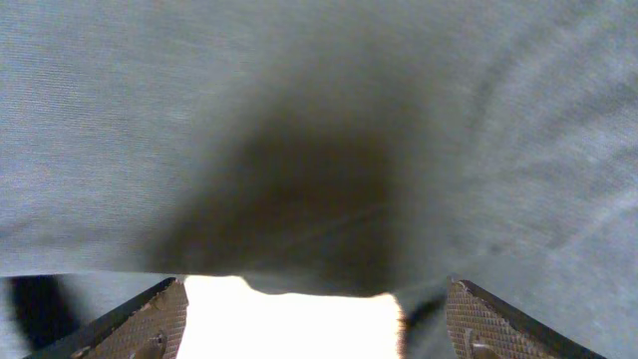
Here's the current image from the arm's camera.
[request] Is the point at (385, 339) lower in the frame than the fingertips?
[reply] Yes.
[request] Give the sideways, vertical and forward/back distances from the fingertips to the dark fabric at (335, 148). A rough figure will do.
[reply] Right by 1 centimetre, up by 3 centimetres, forward by 5 centimetres.
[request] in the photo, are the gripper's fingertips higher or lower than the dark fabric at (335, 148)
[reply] In the photo, the gripper's fingertips appear lower than the dark fabric at (335, 148).
